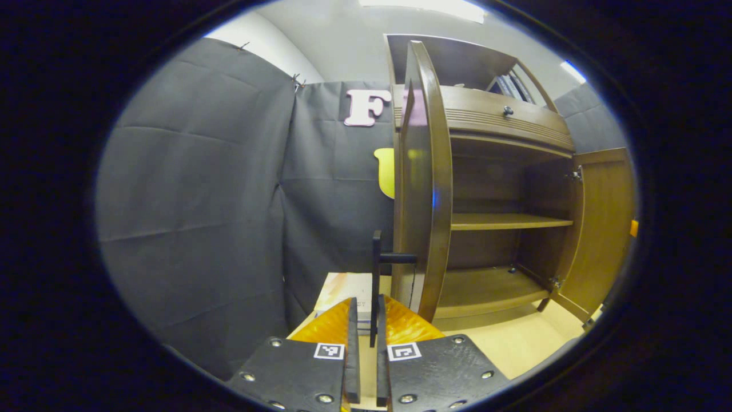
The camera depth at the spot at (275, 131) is 846 mm.
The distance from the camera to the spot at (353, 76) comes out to 2065 mm.
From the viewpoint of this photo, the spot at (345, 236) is 1012 mm away.
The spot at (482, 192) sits 658 mm from the camera.
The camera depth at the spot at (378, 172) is 999 mm.
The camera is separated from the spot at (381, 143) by 1007 mm.
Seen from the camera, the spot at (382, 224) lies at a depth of 1002 mm.
